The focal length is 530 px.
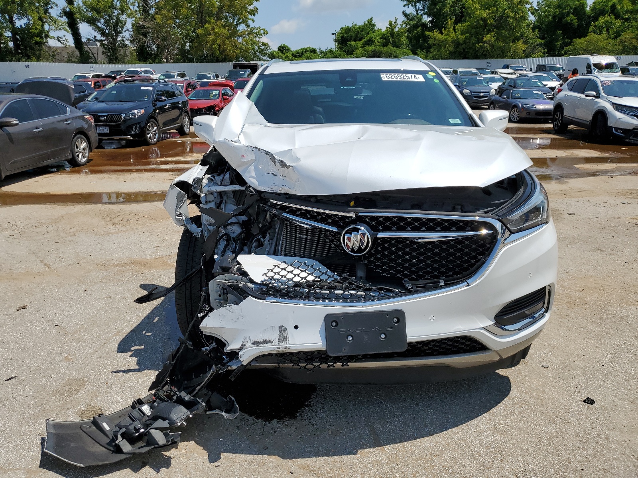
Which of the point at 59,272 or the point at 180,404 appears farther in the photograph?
the point at 59,272

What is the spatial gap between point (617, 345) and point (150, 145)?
1332cm

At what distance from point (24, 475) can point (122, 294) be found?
7.38 ft

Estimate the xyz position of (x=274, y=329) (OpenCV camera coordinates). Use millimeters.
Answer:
(-206, 415, 2438)

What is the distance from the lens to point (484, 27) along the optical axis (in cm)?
5003

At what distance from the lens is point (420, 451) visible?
2.65 m

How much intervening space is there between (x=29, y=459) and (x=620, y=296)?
4394 millimetres

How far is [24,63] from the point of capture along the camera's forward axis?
42.8 meters

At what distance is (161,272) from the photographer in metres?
5.08

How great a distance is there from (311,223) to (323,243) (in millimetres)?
140

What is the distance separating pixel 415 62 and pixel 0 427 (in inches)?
168

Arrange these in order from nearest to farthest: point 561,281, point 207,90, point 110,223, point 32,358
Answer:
1. point 32,358
2. point 561,281
3. point 110,223
4. point 207,90

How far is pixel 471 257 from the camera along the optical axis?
255 cm

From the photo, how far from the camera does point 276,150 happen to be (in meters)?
2.91

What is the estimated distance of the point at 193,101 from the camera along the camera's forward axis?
64.2 ft

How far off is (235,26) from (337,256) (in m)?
55.1

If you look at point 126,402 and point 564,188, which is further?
point 564,188

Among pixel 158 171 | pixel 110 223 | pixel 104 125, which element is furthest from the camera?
pixel 104 125

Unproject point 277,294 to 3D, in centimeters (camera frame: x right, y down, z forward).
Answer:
(-19, 26, 249)

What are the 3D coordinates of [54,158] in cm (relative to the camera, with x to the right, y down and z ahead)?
(-517, -158, 1035)

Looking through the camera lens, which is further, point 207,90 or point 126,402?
point 207,90

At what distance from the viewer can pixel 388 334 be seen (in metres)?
2.41

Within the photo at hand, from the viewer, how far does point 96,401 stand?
10.0 ft
